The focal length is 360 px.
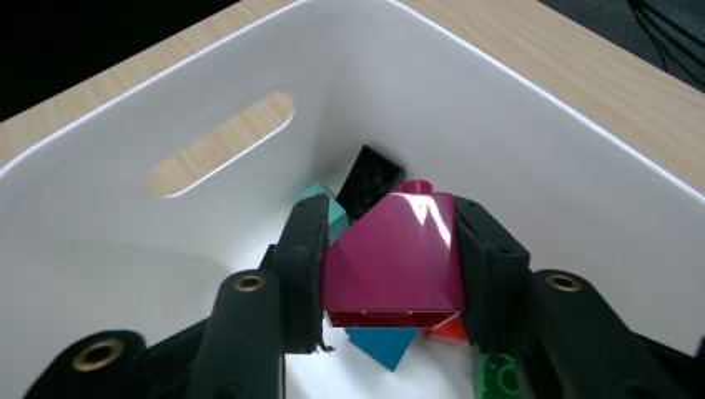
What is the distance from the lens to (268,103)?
0.33 meters

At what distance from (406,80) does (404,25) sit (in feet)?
0.09

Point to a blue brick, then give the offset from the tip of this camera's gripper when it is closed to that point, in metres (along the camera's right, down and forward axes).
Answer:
(381, 344), offset (0.007, 0.072, 0.081)

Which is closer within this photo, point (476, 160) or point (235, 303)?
point (235, 303)

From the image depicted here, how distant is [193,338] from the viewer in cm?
6.4

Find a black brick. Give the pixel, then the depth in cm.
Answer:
[371,178], 24.0 cm

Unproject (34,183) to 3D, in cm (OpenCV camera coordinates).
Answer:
(-11.5, -0.6, 13.0)

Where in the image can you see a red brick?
[449, 330]

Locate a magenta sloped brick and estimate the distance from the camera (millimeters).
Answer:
(391, 256), 89 millimeters

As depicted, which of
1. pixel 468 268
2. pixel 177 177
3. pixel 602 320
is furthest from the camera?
pixel 177 177

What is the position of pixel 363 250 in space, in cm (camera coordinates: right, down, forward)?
(0.3, 1.3, 9.0)

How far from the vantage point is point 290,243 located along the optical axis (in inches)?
2.98

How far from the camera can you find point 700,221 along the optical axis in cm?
10.5

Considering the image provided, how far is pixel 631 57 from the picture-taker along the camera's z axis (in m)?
0.32

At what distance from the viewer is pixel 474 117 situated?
0.16m

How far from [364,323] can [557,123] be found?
9.6 cm

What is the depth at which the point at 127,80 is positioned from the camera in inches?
13.97

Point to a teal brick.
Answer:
(335,213)

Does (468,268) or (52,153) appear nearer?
(468,268)

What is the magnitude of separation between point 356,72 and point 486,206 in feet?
0.32

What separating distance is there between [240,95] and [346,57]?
0.06m

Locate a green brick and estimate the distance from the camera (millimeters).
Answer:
(497,374), 190 millimeters

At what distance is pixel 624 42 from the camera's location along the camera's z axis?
3.770ft
